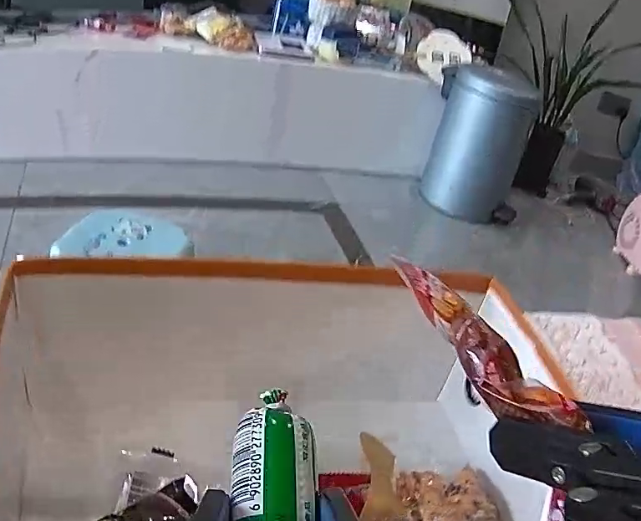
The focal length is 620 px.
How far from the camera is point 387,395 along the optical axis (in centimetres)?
43.0

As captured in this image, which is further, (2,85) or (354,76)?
(354,76)

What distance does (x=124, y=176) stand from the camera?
4.878 feet

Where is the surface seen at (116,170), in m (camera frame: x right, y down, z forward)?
(-0.507, -0.238, 1.508)

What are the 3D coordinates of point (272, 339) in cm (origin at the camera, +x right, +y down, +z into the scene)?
(-2.8, 4.7, 37.1)

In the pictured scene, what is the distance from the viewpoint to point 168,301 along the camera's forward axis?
0.337 meters

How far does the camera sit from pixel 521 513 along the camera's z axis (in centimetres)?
33.8

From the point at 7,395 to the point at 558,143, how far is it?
76.54 inches

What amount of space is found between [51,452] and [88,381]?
0.161 ft

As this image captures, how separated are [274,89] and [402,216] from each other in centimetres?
46.0

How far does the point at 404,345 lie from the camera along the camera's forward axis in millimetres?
403

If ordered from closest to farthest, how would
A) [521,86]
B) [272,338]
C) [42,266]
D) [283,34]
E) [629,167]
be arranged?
[42,266]
[272,338]
[521,86]
[283,34]
[629,167]

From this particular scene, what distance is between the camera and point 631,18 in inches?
77.65

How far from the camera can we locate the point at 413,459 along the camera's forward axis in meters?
0.395

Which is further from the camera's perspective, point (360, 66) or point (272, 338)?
point (360, 66)

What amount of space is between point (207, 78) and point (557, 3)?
3.995 ft

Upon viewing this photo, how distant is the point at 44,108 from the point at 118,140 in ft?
0.693

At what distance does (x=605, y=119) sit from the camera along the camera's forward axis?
7.272ft

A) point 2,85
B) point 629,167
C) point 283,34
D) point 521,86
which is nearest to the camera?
point 2,85

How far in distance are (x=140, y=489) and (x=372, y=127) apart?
1.487 meters

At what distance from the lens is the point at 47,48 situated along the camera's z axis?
4.441 feet

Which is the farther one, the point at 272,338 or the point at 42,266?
the point at 272,338

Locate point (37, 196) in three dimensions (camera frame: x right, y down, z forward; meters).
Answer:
(-0.651, -0.164, 1.344)
